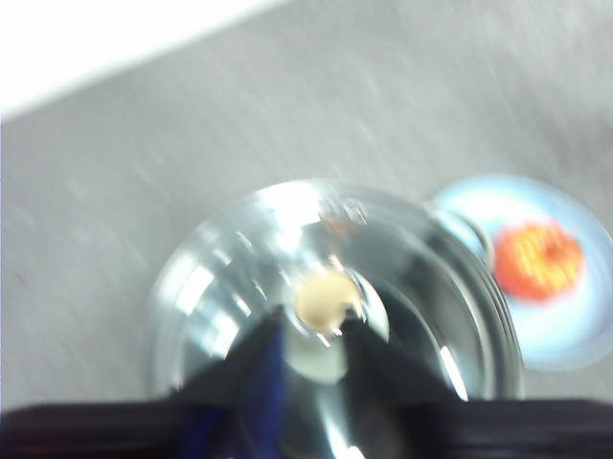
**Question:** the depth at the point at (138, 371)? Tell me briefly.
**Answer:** It's 40.8 cm away.

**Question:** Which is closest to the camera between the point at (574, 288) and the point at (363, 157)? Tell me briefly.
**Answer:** Closer: the point at (574, 288)

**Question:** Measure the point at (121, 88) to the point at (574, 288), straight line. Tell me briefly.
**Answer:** About 63.2 cm, straight-line.

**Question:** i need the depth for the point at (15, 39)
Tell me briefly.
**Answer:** Its depth is about 56.4 cm.

